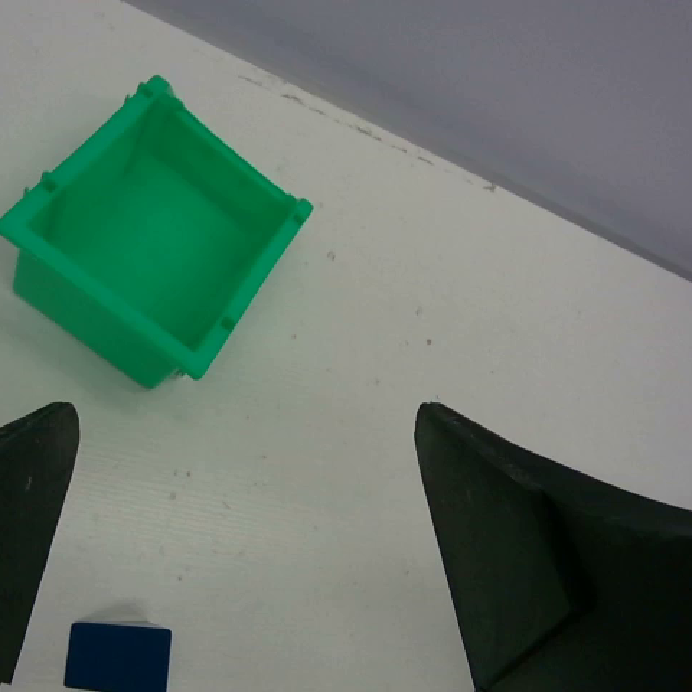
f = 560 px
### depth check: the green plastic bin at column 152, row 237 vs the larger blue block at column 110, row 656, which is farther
the green plastic bin

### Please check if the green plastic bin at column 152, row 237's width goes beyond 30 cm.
no

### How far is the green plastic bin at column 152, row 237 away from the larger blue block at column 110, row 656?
0.254 m

